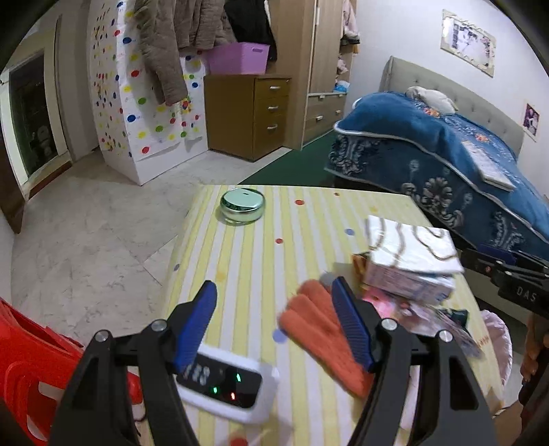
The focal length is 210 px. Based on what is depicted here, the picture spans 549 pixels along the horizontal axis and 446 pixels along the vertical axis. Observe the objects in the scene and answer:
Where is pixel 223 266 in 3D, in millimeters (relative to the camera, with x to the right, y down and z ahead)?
(-60, 42, 248)

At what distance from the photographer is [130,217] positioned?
93.1 centimetres

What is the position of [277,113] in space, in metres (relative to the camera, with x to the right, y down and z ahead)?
(0.028, -0.823, 1.299)

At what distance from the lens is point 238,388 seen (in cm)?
13.6

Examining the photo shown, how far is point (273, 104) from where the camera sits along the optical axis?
121.0 centimetres

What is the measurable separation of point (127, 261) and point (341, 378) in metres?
0.903

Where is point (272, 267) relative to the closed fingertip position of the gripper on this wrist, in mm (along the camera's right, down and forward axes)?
(-2, 8, 121)

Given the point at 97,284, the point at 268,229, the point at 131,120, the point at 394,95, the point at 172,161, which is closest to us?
the point at 268,229

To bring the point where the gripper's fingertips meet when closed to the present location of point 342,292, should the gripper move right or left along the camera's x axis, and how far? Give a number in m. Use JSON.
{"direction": "right", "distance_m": 0.034}

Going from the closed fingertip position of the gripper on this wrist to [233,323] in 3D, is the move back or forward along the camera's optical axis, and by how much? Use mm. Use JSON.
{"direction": "forward", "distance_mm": 66}

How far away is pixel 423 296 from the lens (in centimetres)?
18.5

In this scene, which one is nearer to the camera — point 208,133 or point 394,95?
point 394,95

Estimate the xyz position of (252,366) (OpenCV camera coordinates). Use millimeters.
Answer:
(-18, 112, 151)

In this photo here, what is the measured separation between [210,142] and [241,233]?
141.4 cm

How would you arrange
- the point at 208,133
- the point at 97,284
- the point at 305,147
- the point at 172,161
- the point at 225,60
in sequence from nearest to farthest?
the point at 97,284, the point at 225,60, the point at 172,161, the point at 208,133, the point at 305,147

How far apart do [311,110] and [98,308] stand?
1.769m

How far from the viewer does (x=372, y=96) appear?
1.340ft

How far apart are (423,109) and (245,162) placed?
1629 mm

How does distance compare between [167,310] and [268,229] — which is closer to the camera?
[167,310]

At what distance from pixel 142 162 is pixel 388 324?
139.3cm

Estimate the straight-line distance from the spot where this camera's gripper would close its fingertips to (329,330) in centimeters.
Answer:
9.6

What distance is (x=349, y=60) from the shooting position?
166.6 cm

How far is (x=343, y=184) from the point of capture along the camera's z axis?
0.608m

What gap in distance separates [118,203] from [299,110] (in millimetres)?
1361

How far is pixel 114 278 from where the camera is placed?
67.0cm

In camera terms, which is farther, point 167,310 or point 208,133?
point 208,133

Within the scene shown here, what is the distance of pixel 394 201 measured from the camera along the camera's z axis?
385 millimetres
